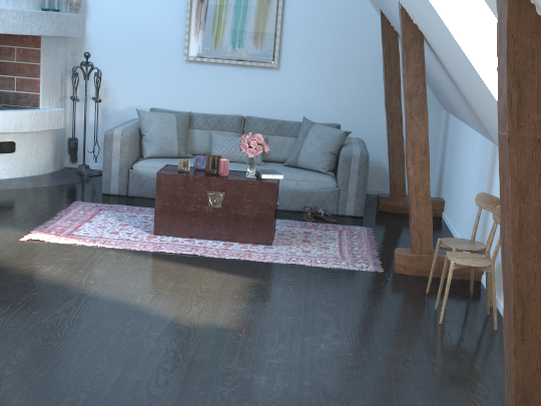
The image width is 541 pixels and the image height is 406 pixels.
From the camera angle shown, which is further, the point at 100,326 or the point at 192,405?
the point at 100,326

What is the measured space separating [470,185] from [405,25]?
171cm

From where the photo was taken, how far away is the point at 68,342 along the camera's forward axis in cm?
448

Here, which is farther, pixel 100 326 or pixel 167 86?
pixel 167 86

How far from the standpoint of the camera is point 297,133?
340 inches

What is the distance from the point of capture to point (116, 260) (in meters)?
6.06

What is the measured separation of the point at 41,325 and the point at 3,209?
2.86 m

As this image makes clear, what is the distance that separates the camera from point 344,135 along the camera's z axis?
8354 mm

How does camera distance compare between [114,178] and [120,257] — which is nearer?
[120,257]

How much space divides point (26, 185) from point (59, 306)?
3594 mm

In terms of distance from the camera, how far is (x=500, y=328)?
5.25 meters

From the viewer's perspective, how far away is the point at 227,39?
359 inches

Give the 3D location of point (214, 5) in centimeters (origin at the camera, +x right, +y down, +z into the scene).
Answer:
(-56, -199, 906)

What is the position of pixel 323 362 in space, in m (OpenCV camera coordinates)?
(0.27, 0.81, 4.48)

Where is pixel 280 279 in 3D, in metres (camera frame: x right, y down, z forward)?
(0.06, 0.51, 5.92)

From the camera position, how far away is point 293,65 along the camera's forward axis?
9.16m

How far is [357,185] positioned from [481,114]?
7.63 feet

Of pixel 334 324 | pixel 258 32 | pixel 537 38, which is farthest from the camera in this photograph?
pixel 258 32

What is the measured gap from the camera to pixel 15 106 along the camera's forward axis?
8.80m

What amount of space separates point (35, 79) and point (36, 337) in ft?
15.8

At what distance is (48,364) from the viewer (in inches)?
165

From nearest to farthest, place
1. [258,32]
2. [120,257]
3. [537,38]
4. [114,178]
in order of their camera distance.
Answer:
[537,38], [120,257], [114,178], [258,32]

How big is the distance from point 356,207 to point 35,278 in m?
3.43
